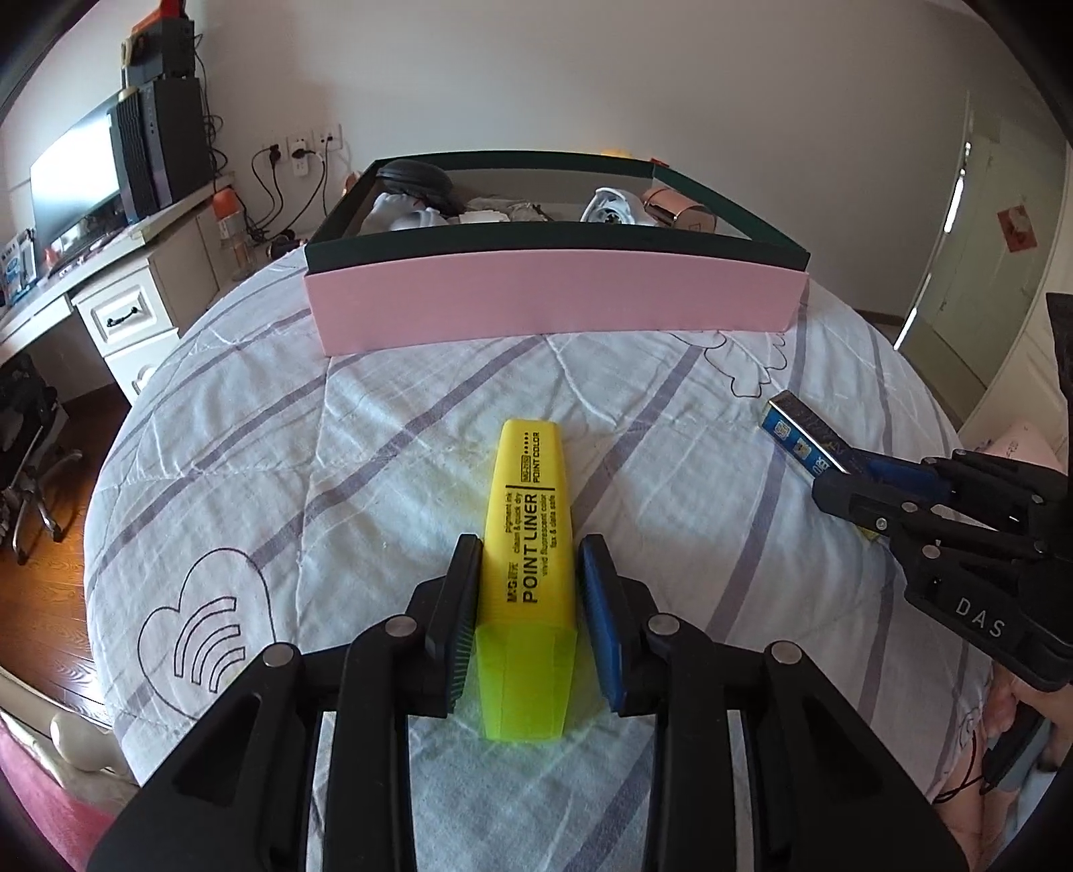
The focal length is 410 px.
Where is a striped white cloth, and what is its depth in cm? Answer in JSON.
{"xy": [277, 492], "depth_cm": 12.9}
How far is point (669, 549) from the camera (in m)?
0.124
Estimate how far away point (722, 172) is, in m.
1.194
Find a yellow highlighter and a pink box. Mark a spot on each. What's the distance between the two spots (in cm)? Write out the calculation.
Yellow highlighter: at (527, 634), depth ~ 8.7 cm
Pink box: at (482, 295), depth ~ 18.4 cm
Gap in the image plane ~ 11.4 cm
Depth gap = 18.4 - 8.7 = 9.7 cm
Total distance = sqrt(gap in the image plane**2 + depth gap**2) = sqrt(11.4**2 + 9.7**2) = 15.0 cm
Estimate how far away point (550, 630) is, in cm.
8.7
